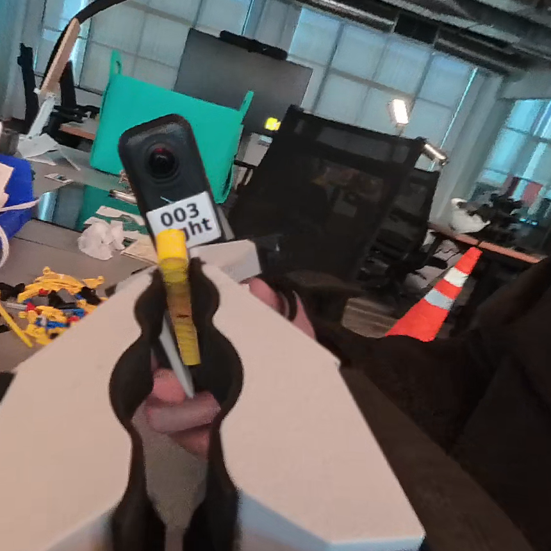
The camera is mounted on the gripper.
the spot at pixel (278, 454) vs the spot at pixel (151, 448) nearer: spot at pixel (278, 454)
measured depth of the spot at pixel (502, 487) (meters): 0.354
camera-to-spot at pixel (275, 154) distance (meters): 1.565
